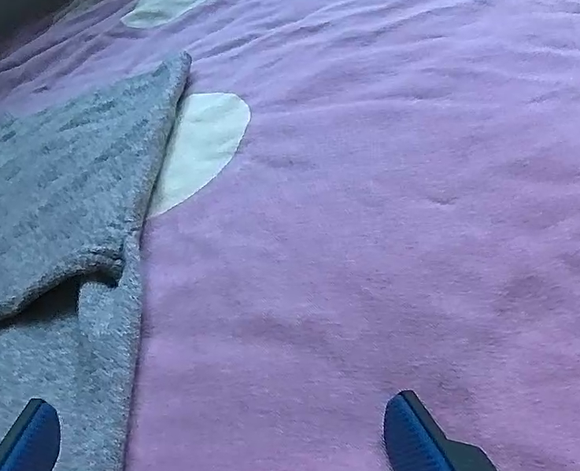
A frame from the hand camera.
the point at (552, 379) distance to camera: 11 centimetres
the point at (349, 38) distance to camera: 26 centimetres
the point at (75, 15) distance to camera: 52 centimetres
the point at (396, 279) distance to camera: 15 centimetres
